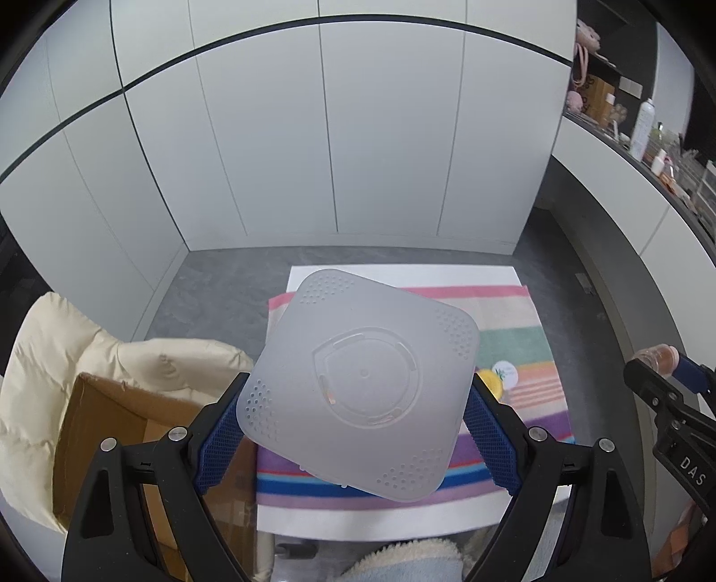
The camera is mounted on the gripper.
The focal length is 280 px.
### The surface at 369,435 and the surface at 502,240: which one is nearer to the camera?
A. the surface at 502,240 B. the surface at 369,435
B

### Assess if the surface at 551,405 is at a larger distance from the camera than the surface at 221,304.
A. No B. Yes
A

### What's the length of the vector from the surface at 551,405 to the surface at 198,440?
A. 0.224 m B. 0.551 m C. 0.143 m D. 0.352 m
B

